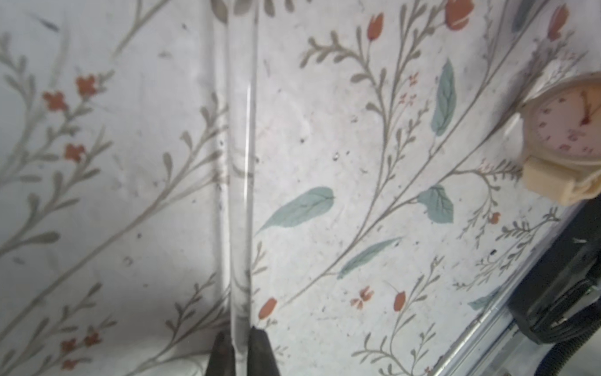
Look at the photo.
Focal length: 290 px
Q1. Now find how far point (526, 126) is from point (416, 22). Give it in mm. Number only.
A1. 66

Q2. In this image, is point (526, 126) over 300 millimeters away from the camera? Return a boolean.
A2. False

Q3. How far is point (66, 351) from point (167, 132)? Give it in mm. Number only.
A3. 60

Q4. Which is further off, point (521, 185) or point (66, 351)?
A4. point (521, 185)

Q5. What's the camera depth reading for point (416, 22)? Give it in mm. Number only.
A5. 93

